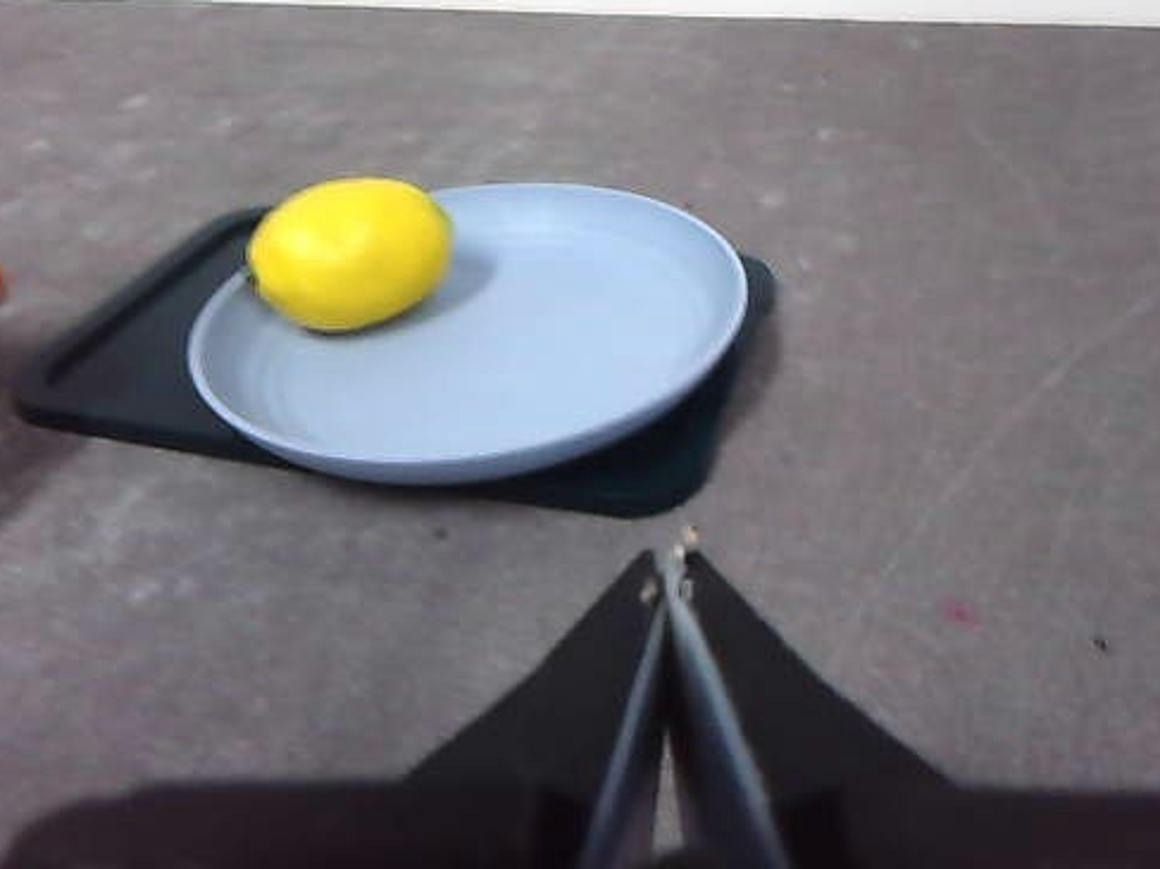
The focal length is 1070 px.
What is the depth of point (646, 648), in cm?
10.2
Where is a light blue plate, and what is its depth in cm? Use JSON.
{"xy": [532, 363], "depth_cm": 40.0}
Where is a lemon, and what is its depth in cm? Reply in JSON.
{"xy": [351, 251], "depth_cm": 39.1}
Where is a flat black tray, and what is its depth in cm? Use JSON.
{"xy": [115, 370], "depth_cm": 41.7}
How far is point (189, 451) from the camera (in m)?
0.379
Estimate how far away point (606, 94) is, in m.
0.647
